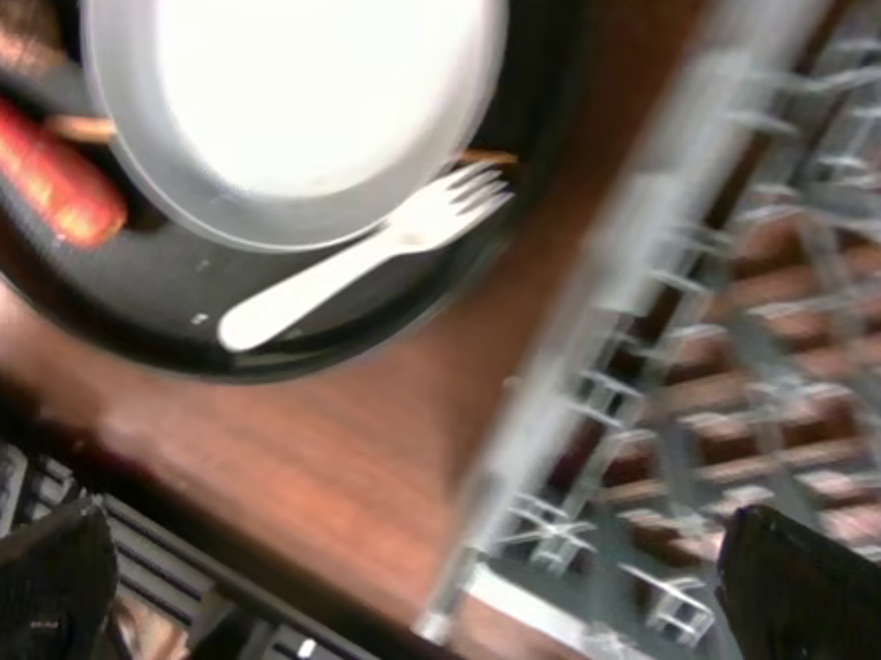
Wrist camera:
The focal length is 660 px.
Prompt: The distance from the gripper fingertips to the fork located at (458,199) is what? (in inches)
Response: 7.8

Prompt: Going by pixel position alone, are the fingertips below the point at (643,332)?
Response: yes

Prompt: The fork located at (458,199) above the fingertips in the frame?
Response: yes

